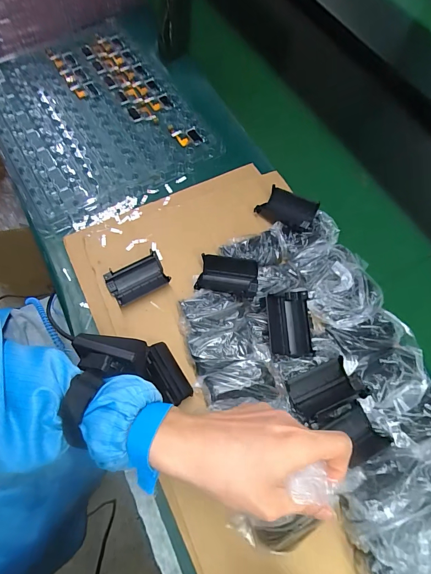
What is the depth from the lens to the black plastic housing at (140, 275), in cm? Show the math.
Edges: (109, 292), (162, 266)
Real span across the line of sight ≈ 7.2 cm
Span in pixels = √((162 − 109)² + (292 − 266)²) = 59 px
Focal length ≈ 330 px
Distance = focal length × real span ÷ span in pixels = 330 × 7.2 ÷ 59 = 40.3 cm
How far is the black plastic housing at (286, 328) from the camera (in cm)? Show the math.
Edges: (286, 292), (293, 358)
Real span across the line of sight ≈ 7.4 cm
Span in pixels = √((293 − 286)² + (358 − 292)²) = 66 px
Distance = focal length × real span ÷ span in pixels = 330 × 7.4 ÷ 66 = 37.0 cm
